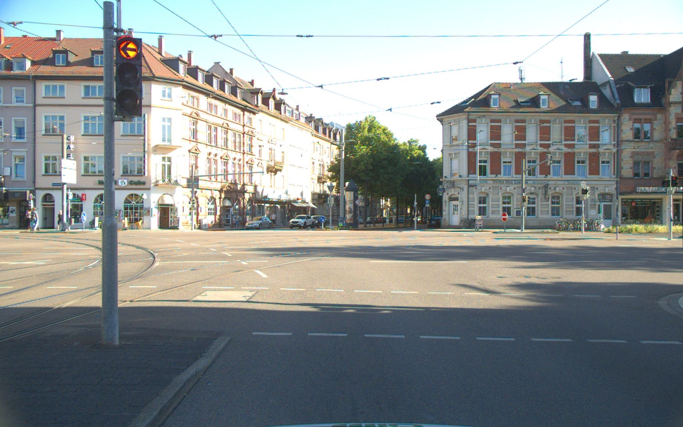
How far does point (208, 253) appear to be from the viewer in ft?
62.5

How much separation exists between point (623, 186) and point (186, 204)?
4484 cm

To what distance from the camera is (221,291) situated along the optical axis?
10200mm

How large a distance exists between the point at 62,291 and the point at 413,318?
628 cm

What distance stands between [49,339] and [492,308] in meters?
6.23

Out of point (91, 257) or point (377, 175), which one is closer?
point (91, 257)

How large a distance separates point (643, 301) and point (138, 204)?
5390 centimetres

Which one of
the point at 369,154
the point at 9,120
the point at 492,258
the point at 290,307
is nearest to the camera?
the point at 290,307

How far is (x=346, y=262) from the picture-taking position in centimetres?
1622

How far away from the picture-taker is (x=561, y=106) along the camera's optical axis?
5868 cm

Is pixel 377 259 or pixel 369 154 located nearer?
pixel 377 259

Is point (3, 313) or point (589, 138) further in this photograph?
point (589, 138)

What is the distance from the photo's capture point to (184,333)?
6849mm

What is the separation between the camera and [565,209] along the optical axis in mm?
58015

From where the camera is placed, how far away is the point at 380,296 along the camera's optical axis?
10.1 m

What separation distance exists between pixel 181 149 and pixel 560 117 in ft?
127

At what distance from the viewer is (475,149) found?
189 ft

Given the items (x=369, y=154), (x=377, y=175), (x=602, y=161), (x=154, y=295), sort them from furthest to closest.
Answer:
(x=377, y=175)
(x=369, y=154)
(x=602, y=161)
(x=154, y=295)

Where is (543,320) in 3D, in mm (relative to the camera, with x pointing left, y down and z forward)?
(-2794, 1500, 8178)

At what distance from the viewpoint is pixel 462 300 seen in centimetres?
966

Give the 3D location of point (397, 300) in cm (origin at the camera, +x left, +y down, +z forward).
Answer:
(-85, 145, 964)

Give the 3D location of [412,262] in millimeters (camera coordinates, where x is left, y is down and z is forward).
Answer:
(-1891, 1439, 16728)

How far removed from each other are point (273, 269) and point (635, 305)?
8.04 m
